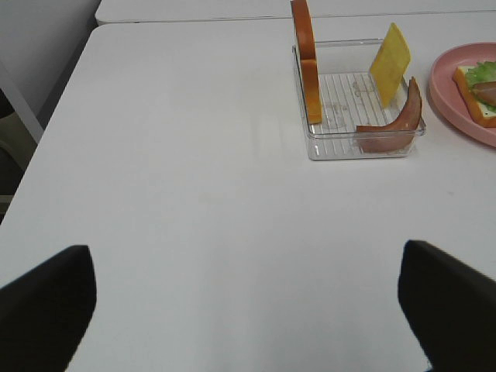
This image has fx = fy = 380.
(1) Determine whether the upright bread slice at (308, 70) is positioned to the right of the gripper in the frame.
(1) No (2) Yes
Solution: 2
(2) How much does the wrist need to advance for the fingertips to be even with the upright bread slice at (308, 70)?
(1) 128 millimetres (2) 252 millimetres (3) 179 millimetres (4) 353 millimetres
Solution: 4
